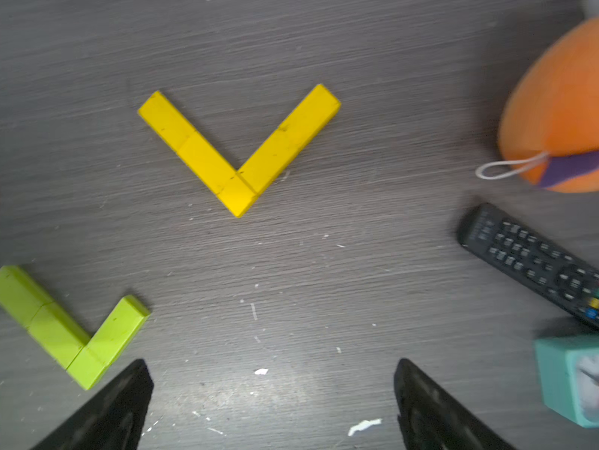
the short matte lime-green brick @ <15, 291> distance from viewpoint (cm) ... 26
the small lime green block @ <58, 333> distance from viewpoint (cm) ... 26
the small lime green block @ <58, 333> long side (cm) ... 6
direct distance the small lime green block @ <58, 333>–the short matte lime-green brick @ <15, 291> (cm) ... 6
